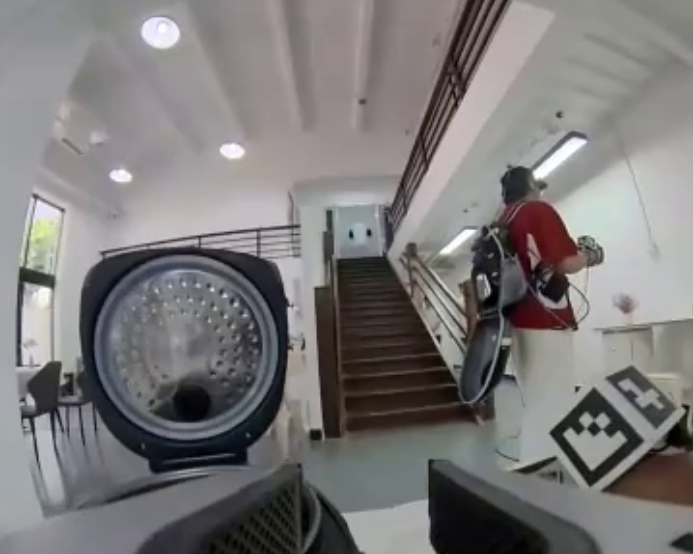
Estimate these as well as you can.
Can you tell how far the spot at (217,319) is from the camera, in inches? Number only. 14.2
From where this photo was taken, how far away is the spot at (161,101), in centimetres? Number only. 469.1
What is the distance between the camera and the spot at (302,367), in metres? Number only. 2.558
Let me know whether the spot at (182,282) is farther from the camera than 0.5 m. No.
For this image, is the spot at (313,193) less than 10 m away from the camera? Yes.
